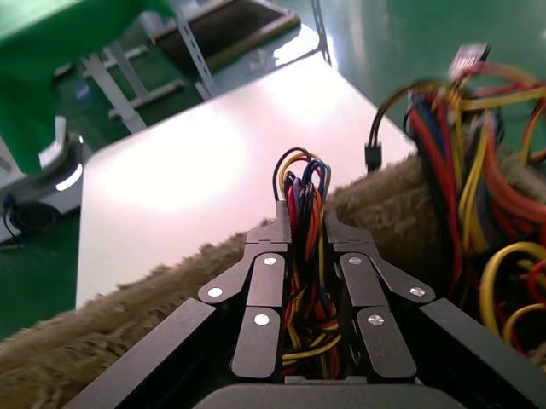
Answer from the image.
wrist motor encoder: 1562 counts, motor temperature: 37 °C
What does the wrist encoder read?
The wrist motor encoder reads 1562 counts.

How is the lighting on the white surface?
Bright, with glare

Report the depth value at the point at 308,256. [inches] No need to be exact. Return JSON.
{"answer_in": 6}

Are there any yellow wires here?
Yes, there are yellow wires among the bundles.

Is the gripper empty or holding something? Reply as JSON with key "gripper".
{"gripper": "holding something"}

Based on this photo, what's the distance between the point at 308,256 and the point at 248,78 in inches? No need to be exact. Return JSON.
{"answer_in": 52}

